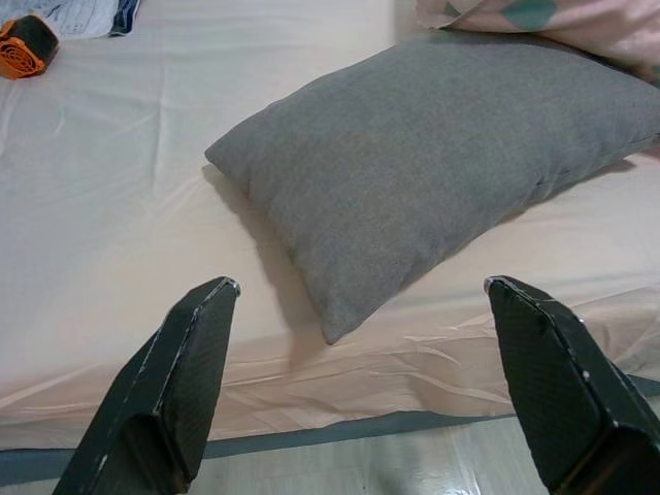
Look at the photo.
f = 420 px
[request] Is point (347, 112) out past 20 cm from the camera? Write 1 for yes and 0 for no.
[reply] 1
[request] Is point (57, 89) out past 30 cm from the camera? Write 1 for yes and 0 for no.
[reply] 1
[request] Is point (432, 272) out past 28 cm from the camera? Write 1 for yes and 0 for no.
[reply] 1
